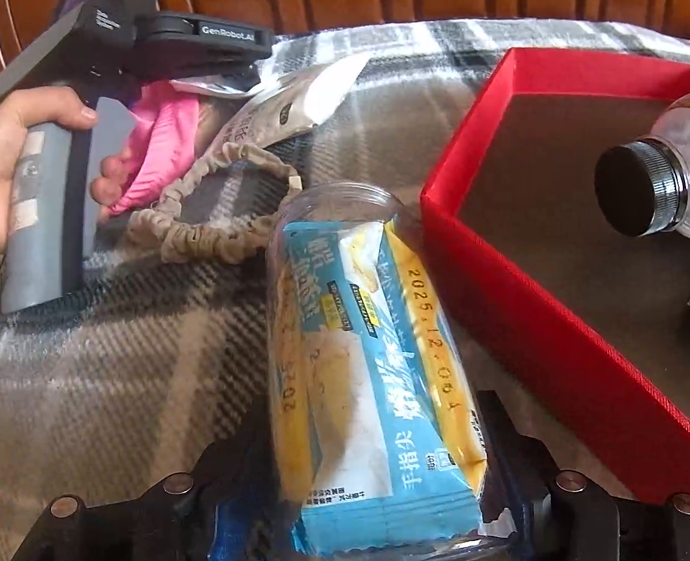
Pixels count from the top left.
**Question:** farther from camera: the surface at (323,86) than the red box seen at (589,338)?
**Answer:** Yes.

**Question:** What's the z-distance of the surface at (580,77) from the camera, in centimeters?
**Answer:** 18.7 centimeters.

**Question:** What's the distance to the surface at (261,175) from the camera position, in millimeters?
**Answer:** 192 millimeters.

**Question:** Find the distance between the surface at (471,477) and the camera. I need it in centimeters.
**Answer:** 6.2 centimeters.

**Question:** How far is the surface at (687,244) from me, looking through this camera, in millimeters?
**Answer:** 119 millimeters.

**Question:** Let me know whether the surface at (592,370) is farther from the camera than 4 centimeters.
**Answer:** Yes.

